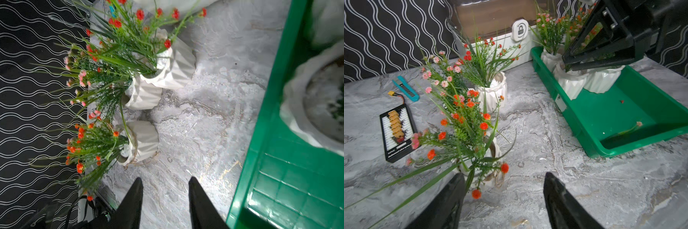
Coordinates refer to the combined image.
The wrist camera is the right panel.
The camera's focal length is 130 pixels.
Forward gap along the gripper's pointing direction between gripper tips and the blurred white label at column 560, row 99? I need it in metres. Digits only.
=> 0.26
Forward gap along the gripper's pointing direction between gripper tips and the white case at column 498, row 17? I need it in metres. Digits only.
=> 0.32
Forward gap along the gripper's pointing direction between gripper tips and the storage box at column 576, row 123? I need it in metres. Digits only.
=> 0.19
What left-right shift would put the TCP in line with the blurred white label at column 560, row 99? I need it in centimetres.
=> right by 15
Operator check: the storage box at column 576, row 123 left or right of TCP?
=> right
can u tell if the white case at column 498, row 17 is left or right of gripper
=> left
